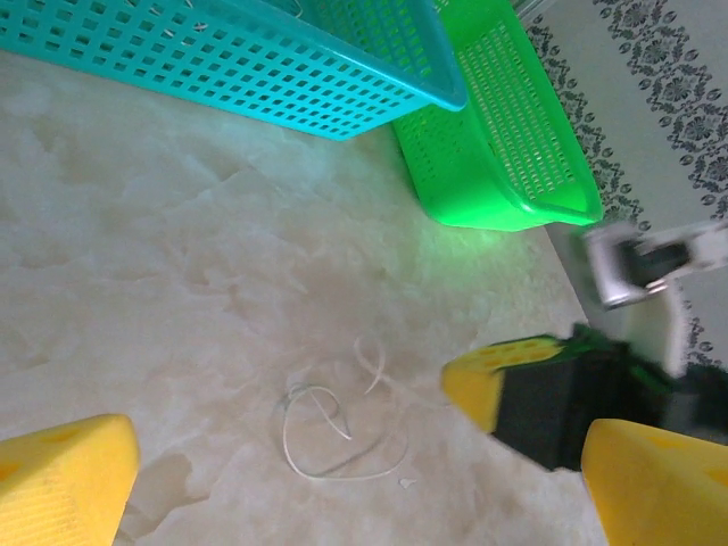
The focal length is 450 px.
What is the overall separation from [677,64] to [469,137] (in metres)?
0.43

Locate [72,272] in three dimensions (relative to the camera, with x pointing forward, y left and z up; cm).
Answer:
(21.0, 13.4, 0.2)

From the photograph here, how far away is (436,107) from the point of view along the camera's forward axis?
0.39 metres

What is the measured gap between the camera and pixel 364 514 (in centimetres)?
26.4

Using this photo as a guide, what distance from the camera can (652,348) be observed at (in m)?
0.21

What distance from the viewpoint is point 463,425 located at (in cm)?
35.5

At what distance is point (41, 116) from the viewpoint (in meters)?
0.23

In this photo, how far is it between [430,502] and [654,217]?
0.54 metres

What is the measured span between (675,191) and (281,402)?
2.008 ft

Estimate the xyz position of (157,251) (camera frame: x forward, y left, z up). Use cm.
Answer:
(24.2, 10.8, 1.3)

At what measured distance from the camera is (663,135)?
23.55 inches

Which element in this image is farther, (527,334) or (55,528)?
(527,334)

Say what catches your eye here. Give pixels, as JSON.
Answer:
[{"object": "white cable", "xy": [339, 432]}]

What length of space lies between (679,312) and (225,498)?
9.14 inches

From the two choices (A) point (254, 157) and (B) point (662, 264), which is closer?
(B) point (662, 264)

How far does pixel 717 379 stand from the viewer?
21.2cm

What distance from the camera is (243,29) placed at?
8.83 inches

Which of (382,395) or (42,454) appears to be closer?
(42,454)
